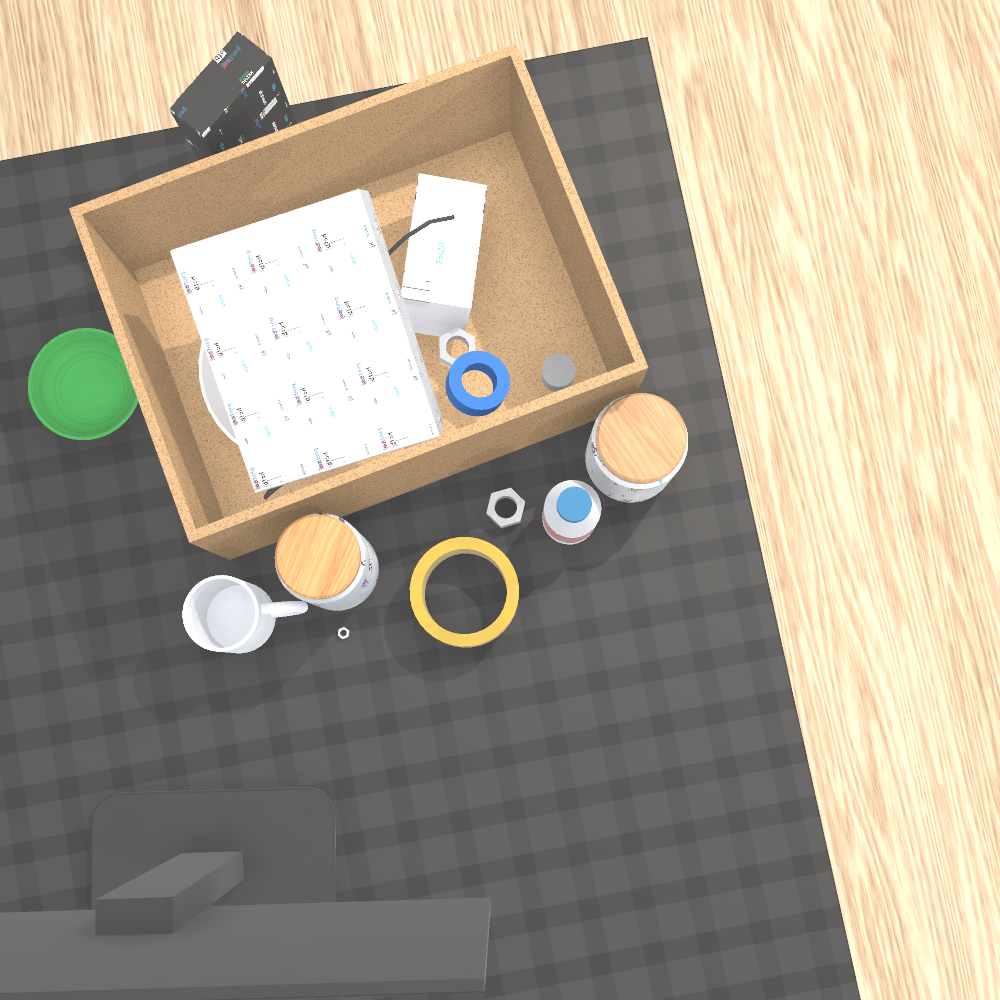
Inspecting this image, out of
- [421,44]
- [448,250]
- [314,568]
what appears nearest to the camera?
[314,568]

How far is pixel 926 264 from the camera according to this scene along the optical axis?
2279 millimetres

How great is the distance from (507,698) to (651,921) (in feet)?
0.78

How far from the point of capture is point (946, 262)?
2.28 metres

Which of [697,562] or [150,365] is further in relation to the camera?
[697,562]

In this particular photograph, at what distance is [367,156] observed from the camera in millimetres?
1299

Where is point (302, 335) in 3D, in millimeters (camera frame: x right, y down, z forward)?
(-159, -132, 1148)

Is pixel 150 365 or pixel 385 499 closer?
pixel 150 365

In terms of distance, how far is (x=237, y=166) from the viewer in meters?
1.21

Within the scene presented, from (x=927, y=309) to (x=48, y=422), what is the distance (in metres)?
1.47

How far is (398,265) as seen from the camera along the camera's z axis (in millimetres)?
1354

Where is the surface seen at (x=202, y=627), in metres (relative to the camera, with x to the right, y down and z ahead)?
(-0.268, 0.115, 1.285)

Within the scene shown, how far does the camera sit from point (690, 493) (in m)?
1.33

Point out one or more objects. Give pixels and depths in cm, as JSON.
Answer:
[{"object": "bowl", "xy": [81, 385], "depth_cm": 134.0}, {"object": "jar", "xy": [636, 447], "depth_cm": 121.3}]

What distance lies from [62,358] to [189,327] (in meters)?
0.12

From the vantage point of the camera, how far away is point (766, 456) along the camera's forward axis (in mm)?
2242

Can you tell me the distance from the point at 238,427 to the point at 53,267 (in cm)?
33.0

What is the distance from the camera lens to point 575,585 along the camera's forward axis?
51.89 inches
